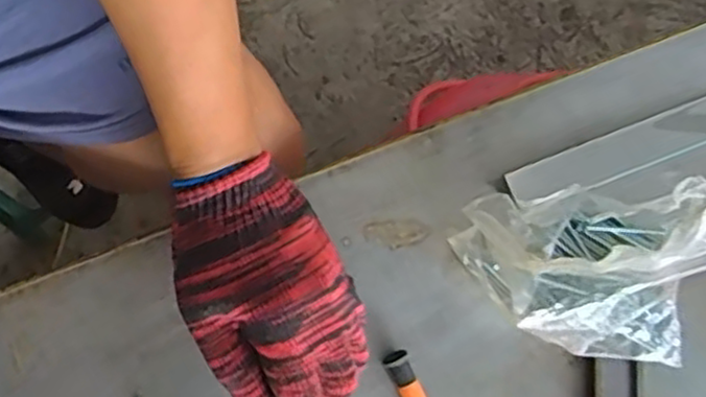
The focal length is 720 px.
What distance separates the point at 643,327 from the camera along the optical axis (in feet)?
1.523

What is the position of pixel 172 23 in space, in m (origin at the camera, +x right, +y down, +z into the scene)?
(-0.089, -0.086, 0.341)

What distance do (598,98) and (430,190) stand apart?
0.126m

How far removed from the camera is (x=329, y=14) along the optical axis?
125.9 centimetres

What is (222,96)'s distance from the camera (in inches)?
14.86

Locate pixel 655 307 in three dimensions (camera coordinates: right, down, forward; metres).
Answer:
(0.164, 0.058, 0.467)

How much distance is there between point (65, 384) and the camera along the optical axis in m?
0.418

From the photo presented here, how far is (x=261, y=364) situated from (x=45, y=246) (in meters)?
0.863

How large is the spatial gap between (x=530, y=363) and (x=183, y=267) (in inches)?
8.43

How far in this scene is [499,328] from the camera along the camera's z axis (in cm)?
47.1

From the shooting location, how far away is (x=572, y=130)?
1.605 ft

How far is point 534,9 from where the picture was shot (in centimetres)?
131.5

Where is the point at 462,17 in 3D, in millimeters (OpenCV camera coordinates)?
(182, -321, 1301)

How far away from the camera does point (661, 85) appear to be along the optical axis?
506 millimetres

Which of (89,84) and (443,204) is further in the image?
(443,204)

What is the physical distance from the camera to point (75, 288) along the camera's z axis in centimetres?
42.3

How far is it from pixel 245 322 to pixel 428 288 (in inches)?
5.12

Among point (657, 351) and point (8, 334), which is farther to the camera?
point (657, 351)

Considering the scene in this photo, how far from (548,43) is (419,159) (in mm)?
918

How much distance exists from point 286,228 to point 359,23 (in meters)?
0.923
